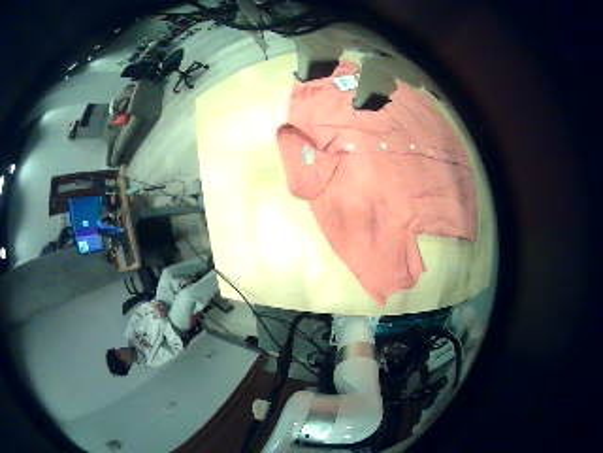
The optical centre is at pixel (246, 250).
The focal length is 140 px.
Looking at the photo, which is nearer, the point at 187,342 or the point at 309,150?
the point at 309,150

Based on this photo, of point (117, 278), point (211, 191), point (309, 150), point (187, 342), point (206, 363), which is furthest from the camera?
point (117, 278)

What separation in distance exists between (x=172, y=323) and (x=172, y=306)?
16.3 centimetres

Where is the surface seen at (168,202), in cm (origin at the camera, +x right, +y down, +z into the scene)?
(-110.0, -68.3, 177.9)

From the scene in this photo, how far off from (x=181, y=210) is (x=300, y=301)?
3.761ft

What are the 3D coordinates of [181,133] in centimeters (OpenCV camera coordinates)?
(-85.1, -155.7, 139.9)

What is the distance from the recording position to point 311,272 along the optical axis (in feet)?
1.012

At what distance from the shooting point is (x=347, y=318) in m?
0.294

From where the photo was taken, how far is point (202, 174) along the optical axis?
1.323 ft

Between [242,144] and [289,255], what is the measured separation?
31.2 centimetres

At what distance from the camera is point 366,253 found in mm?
238

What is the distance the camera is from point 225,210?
39.0cm

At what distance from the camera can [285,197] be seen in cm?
29.8

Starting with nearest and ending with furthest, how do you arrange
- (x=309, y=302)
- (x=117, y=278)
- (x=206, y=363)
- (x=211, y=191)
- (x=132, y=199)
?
(x=309, y=302)
(x=211, y=191)
(x=206, y=363)
(x=117, y=278)
(x=132, y=199)

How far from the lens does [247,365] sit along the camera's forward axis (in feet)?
4.334

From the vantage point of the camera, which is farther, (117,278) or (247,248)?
(117,278)

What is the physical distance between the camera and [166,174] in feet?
5.558

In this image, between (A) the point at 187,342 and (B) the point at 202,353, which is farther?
(B) the point at 202,353

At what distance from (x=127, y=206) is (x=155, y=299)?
2.769 feet

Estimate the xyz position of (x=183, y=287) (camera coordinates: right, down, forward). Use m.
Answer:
(-0.535, 0.313, 1.122)

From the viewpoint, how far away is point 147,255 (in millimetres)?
1709

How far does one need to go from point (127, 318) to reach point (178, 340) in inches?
30.88

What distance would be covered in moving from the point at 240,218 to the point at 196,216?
1297 millimetres
